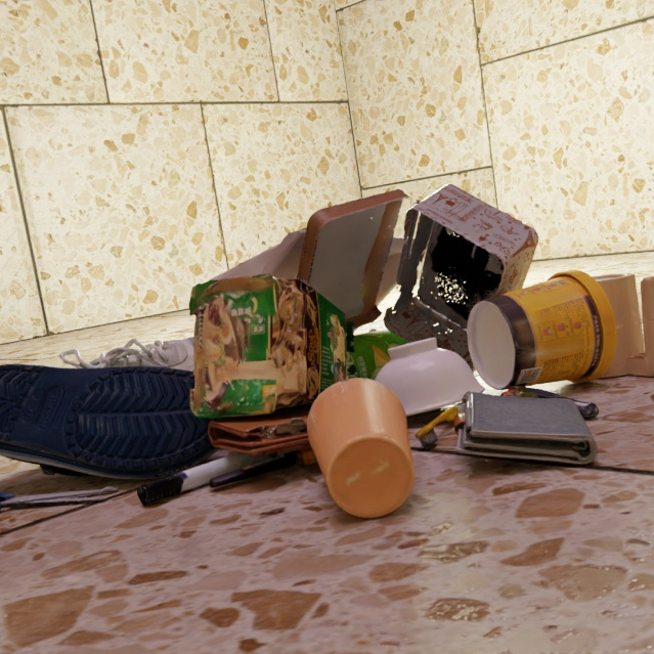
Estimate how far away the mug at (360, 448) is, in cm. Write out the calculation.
Opposite edges: (360, 378), (360, 518)
True span ≈ 10.1 cm
Apparent span = 518 − 378 = 140 px
Focal length ≈ 940 px
Distance from the camera = focal length × true span ÷ apparent span = 940 × 10.1 ÷ 140 = 67.8 cm
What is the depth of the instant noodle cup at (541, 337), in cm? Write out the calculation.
Opposite edges: (466, 330), (616, 330)
True span ≈ 15.4 cm
Apparent span = 616 − 466 = 150 px
Distance from the camera = focal length × true span ÷ apparent span = 940 × 15.4 ÷ 150 = 96.5 cm
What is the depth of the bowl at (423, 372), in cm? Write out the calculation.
Opposite edges: (375, 377), (483, 390)
True span ≈ 10.8 cm
Apparent span = √((483 − 375)² + (390 − 377)²) = 109 px
Distance from the camera = focal length × true span ÷ apparent span = 940 × 10.8 ÷ 109 = 93.1 cm
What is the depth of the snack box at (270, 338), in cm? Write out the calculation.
Opposite edges: (194, 347), (351, 347)
True span ≈ 13.8 cm
Apparent span = 351 − 194 = 157 px
Distance from the camera = focal length × true span ÷ apparent span = 940 × 13.8 ÷ 157 = 82.6 cm
